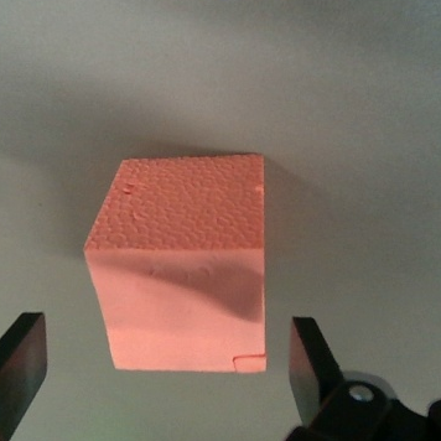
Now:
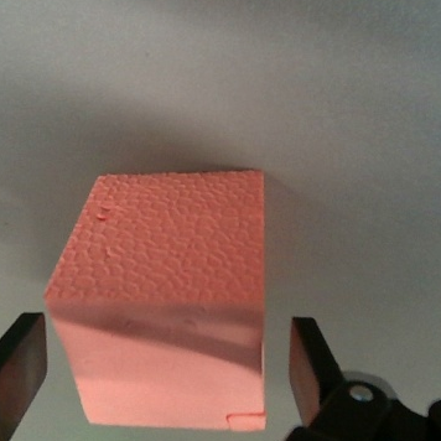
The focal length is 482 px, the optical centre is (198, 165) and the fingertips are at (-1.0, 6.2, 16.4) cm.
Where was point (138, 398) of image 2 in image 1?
[158, 343]
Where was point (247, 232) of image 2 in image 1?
[249, 200]
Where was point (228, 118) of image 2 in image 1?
[233, 109]
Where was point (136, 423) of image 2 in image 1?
[156, 367]
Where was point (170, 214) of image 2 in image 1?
[185, 188]
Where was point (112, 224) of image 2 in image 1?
[136, 196]
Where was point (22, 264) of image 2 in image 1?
[57, 242]
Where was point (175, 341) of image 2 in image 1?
[190, 288]
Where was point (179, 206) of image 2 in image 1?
[192, 182]
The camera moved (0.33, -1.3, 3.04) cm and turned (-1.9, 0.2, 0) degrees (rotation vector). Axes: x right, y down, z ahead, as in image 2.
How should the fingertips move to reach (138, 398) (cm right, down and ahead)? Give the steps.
Match in image 1: (158, 343)
Lens distortion: small
With the camera's turn undone = (158, 343) rotated by (1.9, -0.2, 0) degrees = (157, 325)
Parallax in y = 325 - 398 = -73 px
Pixels from centre = 325 - 165 = 160 px
Depth = (focal length * move down - pixels from centre * move ahead) / parallax = (482 * (-1.3) - 160 * 3.04) / (-73) = (-626.6 - 486.4) / (-73) = -1113 / (-73) = 15.2 cm
Right of the camera = (x - centre x) * depth / focal length = (138 - 198) * 15.2 / 482 = -1.9 cm
Down from the camera = (y - centre y) * depth / focal length = (398 - 165) * 15.2 / 482 = 7.3 cm
From the fingertips = (right, down, depth) - fingertips = (-1.9, 7.3, 15.2) - (-1.0, 6.2, 16.4) = (-0.9, 1.1, -1.2) cm
Would the fingertips close on that exact spot? maybe
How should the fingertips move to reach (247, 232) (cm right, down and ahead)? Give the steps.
Match in image 1: (249, 200)
Lens distortion: small
With the camera's turn undone = (249, 200) rotated by (1.9, -0.2, 0) degrees = (247, 184)
Parallax in y = 184 - 232 = -48 px
Pixels from centre = 184 - 165 = 19 px
Depth = (focal length * move down - pixels from centre * move ahead) / parallax = (482 * (-1.3) - 19 * 3.04) / (-48) = (-626.6 - 57.76) / (-48) = -684.36 / (-48) = 14.3 cm
Right of the camera = (x - centre x) * depth / focal length = (247 - 198) * 14.3 / 482 = 1.5 cm
Down from the camera = (y - centre y) * depth / focal length = (232 - 165) * 14.3 / 482 = 2.0 cm
From the fingertips = (right, down, depth) - fingertips = (1.5, 2.0, 14.3) - (-1.0, 6.2, 16.4) = (2.5, -4.2, -2.1) cm
Would the fingertips close on that exact spot? no
